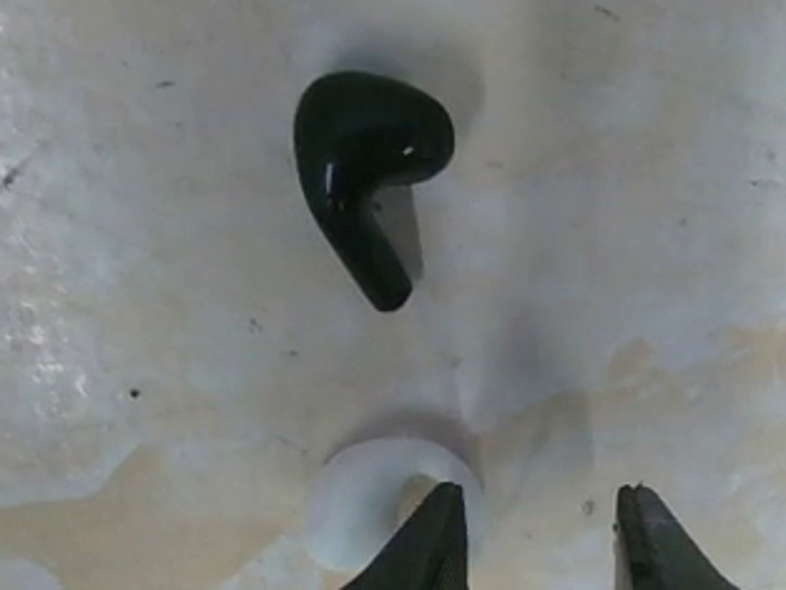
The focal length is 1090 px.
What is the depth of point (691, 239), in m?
0.146
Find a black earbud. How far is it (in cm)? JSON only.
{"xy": [360, 174], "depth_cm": 12.4}
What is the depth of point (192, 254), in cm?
14.0
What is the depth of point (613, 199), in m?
0.142
